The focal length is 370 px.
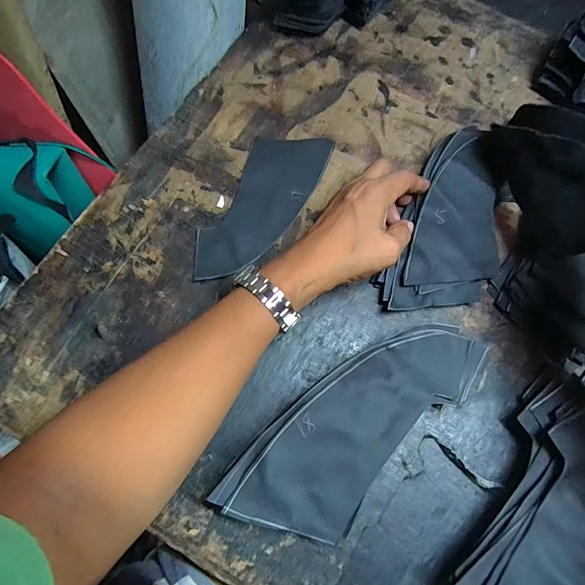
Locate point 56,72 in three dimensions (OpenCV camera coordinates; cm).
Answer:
(-28.4, -26.4, 44.3)

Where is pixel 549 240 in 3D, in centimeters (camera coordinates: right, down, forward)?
(20.1, -4.1, 28.8)

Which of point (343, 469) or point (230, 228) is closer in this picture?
point (343, 469)

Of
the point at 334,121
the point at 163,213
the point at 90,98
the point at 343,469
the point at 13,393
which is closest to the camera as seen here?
the point at 343,469

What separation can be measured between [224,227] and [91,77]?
0.347 m

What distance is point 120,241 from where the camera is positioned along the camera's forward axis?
317mm

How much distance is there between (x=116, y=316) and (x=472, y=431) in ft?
0.974

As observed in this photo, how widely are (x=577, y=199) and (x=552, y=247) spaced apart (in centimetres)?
3.8

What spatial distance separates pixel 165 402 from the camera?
0.221 meters

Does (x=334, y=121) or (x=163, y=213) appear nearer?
(x=163, y=213)

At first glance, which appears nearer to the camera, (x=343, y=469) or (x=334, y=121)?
(x=343, y=469)

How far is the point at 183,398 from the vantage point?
22.5 centimetres

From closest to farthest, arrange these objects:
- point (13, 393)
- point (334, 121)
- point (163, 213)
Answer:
1. point (13, 393)
2. point (163, 213)
3. point (334, 121)

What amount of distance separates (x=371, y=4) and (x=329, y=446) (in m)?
0.428

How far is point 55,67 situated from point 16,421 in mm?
406

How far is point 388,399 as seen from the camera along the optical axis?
256mm

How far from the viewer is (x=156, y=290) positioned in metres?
0.308

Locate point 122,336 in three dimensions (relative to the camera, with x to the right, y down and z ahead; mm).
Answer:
(-136, 35, 294)

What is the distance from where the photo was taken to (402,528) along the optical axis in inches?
10.44

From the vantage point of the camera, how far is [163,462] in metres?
0.227

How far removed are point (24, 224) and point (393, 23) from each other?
0.499 metres

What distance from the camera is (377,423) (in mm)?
252

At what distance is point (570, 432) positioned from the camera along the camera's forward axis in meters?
0.255
